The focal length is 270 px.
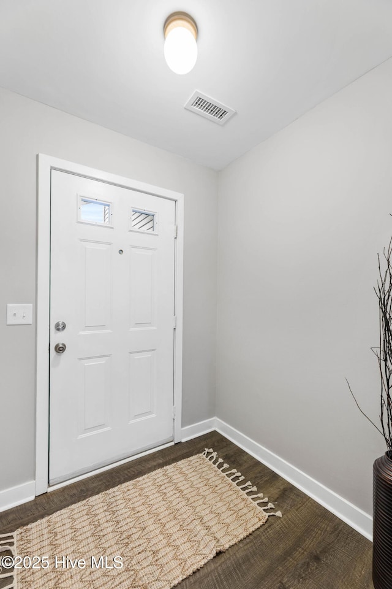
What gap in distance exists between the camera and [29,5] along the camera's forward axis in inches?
46.4

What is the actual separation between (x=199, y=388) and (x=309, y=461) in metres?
1.06

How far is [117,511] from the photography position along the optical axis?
5.25 ft

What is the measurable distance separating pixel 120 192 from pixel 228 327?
1458 mm

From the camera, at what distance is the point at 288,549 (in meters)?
1.39

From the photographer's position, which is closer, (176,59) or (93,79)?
(176,59)

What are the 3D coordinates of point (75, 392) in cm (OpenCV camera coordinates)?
(-84, 68, 188)

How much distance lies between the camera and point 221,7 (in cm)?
117

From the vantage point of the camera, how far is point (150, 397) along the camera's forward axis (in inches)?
87.4

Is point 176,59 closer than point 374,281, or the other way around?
point 176,59

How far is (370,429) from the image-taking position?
4.86ft

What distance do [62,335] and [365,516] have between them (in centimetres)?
208

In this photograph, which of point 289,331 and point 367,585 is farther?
point 289,331

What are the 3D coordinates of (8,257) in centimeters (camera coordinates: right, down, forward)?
(-114, -22, 164)

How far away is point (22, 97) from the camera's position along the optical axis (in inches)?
66.2

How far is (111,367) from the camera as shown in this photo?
80.0 inches

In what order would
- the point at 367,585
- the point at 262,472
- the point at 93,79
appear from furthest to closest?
the point at 262,472 > the point at 93,79 > the point at 367,585

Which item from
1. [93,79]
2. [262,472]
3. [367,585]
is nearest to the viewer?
[367,585]

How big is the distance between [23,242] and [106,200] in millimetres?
636

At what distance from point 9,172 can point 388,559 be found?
270cm

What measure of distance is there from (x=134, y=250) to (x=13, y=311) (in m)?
0.91

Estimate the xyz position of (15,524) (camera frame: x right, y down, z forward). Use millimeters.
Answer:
(-1000, 1276, 1501)

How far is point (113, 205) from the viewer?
2.02 metres
